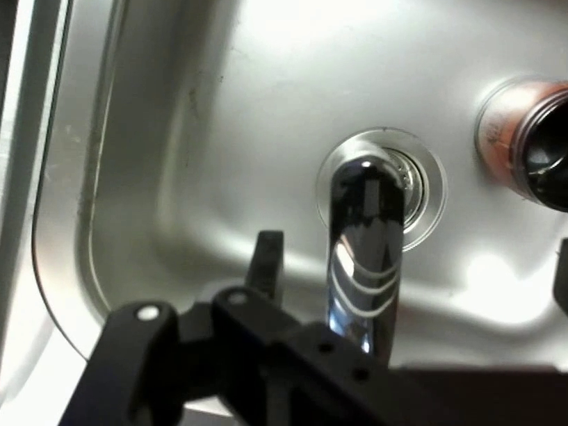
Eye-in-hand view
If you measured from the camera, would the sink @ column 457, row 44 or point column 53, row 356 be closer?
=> point column 53, row 356
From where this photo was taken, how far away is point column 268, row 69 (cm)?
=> 42.8
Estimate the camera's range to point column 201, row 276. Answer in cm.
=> 45.5
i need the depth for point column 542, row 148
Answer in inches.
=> 17.2
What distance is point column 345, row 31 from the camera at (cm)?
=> 42.0
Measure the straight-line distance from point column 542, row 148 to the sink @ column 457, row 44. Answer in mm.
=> 120
